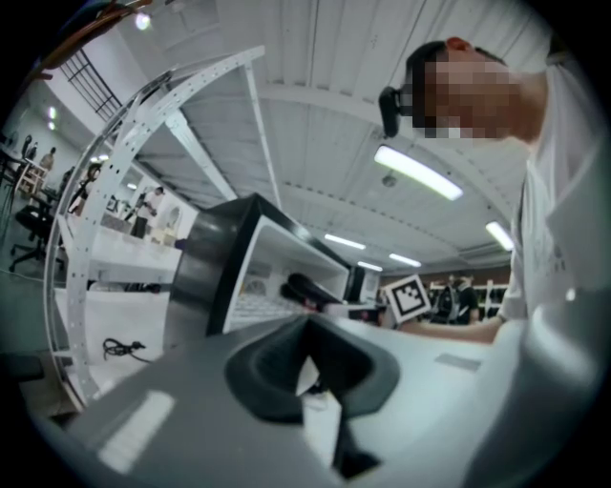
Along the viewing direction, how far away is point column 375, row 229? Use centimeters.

It's 350.2 cm away.

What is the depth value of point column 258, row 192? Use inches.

About 55.0 in.

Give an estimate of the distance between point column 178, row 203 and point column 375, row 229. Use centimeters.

Best guess: 498.2 cm.

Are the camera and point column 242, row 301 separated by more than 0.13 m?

yes

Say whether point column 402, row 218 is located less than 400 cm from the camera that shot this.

yes

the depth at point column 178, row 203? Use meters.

Depth: 2.733 m.

